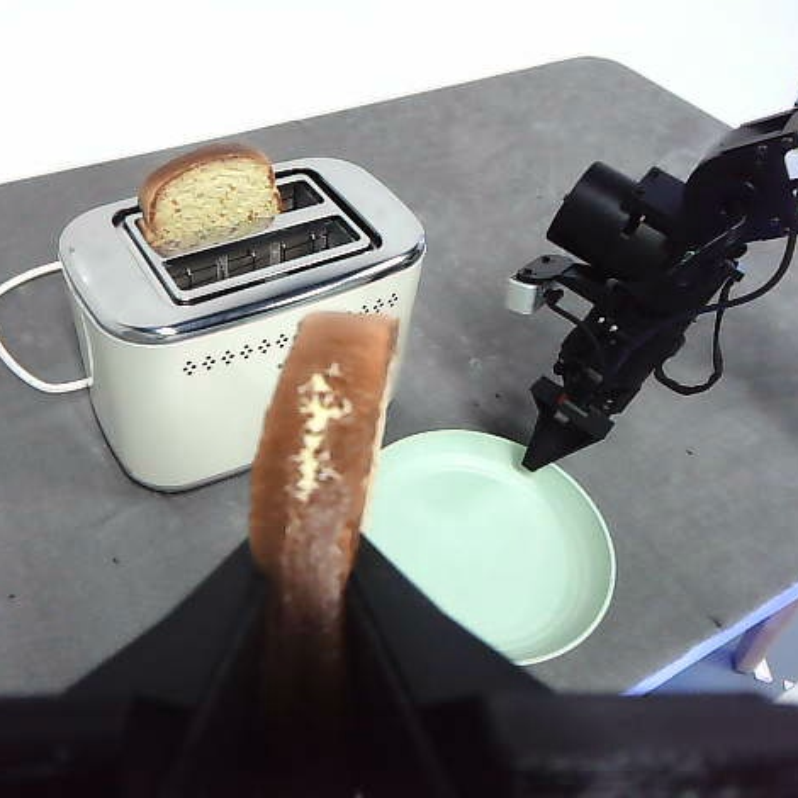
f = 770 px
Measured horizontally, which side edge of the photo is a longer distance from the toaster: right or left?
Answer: right
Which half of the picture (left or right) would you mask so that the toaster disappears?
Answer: left
